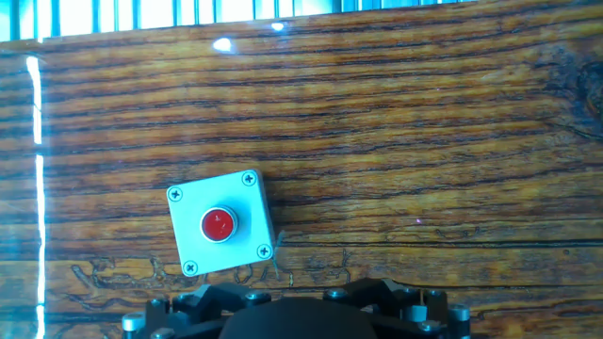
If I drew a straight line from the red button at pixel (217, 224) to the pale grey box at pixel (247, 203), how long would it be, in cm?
about 2.8 cm

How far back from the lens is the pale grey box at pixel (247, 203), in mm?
about 329 mm

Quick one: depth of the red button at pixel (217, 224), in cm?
about 31.5 cm

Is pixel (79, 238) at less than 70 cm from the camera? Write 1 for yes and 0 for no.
1

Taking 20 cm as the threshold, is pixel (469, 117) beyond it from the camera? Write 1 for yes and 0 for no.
1

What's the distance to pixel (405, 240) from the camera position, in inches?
about 16.1 in

